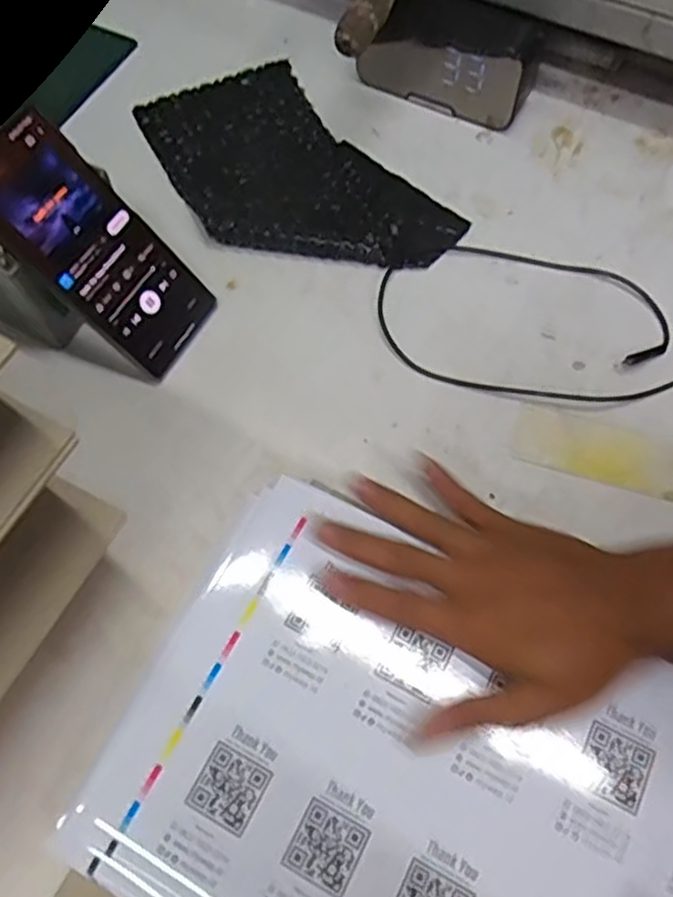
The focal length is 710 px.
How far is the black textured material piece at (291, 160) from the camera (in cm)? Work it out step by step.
Edges: (133, 110), (468, 228)
Real span ≈ 27.1 cm
Apparent span = √((468 − 133)² + (228 − 110)²) = 355 px
Depth = focal length × real span ÷ apparent span = 710 × 27.1 ÷ 355 = 54.2 cm
